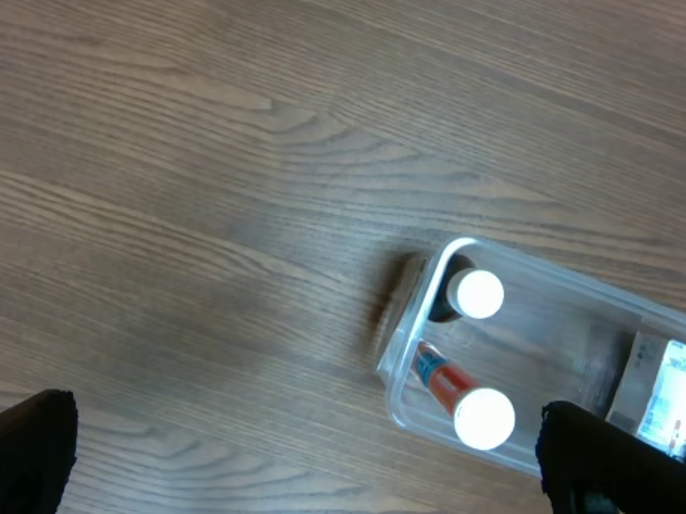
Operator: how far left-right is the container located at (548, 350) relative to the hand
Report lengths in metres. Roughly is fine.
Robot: 0.21 to the right
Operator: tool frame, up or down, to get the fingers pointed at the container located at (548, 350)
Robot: down
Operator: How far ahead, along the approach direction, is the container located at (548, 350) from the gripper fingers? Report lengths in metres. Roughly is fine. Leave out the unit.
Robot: 0.27
